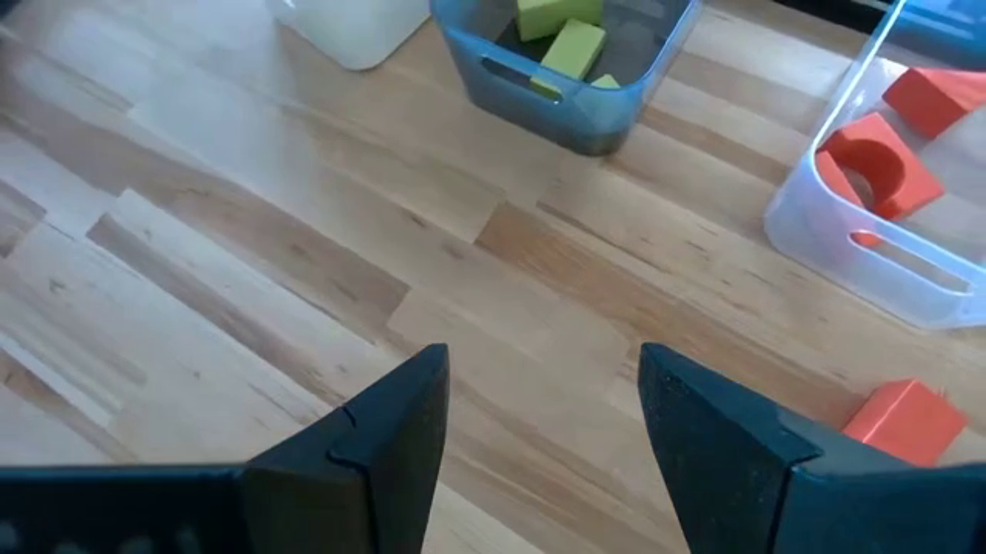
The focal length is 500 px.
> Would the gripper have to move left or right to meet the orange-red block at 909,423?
right
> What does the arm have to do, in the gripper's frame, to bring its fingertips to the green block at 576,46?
40 millimeters to the right; 85 millimeters up; 282 millimeters forward
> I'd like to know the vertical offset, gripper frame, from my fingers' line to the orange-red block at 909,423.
99 millimeters down
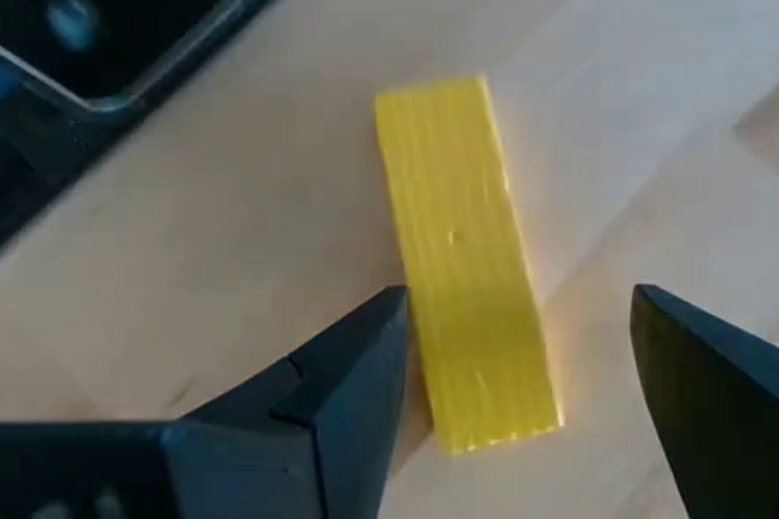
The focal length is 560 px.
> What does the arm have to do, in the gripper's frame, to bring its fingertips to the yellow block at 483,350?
9 millimeters to the left; 5 millimeters down; 6 millimeters back
